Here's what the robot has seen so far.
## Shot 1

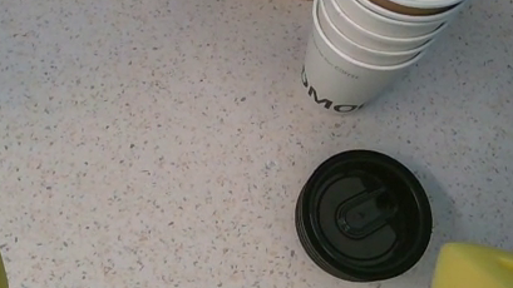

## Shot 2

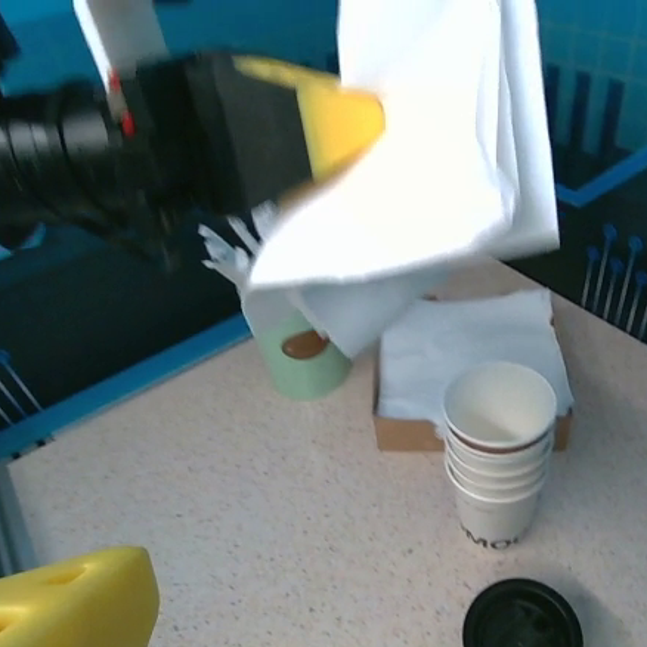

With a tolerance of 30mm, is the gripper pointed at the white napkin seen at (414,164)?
no
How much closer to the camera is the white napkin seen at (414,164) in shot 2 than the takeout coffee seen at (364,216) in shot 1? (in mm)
137mm
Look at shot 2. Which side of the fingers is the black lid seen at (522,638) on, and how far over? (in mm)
91mm to the right
